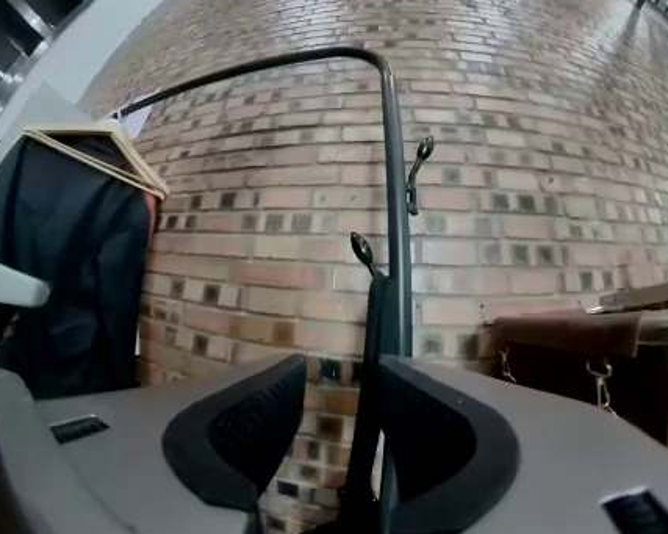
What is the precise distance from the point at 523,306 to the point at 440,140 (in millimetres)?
434

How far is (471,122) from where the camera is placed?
0.499 m

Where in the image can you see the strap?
[373, 353]

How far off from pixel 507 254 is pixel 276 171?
0.585 metres

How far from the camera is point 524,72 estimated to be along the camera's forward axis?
493 millimetres

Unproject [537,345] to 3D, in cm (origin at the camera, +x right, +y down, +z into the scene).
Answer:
(24.2, 10.1, 22.8)

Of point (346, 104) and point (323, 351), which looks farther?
point (346, 104)

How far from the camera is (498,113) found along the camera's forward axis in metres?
0.490

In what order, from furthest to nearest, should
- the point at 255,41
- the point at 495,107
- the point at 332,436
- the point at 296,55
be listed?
the point at 255,41 > the point at 495,107 > the point at 332,436 > the point at 296,55

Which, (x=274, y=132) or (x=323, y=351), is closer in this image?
(x=323, y=351)

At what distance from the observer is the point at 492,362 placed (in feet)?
1.350

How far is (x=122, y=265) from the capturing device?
0.491m

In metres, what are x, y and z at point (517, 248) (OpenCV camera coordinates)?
(0.398, -0.032, 0.436)

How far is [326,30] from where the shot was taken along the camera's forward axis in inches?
26.01

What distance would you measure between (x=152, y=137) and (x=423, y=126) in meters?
0.972

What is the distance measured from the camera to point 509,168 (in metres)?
0.464

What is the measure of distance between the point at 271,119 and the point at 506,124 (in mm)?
674

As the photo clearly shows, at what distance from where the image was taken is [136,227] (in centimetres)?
53.7
